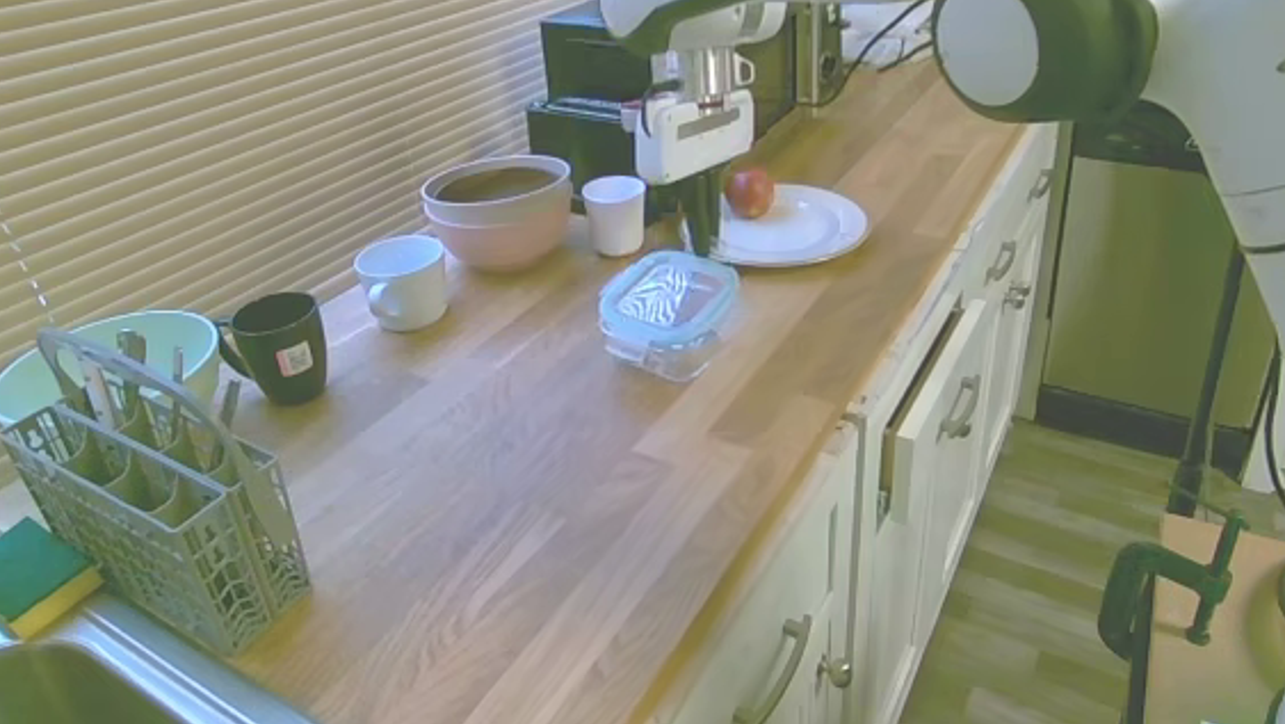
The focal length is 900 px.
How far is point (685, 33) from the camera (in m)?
0.787
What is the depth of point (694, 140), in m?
0.921
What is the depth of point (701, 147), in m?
0.933
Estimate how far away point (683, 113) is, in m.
0.898
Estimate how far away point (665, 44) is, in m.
0.790
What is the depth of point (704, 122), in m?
0.939
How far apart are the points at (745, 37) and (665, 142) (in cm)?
12.5
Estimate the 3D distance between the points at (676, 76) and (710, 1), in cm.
20.9
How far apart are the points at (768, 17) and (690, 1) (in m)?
0.131
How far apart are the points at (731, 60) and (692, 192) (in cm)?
14.4
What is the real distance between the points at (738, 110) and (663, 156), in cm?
16.2
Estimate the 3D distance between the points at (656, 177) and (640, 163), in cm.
2.2
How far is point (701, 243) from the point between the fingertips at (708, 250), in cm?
1.4
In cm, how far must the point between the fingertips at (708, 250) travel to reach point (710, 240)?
2.0
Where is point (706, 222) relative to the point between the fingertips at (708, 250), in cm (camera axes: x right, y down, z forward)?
-0.4, -2.9, -2.5
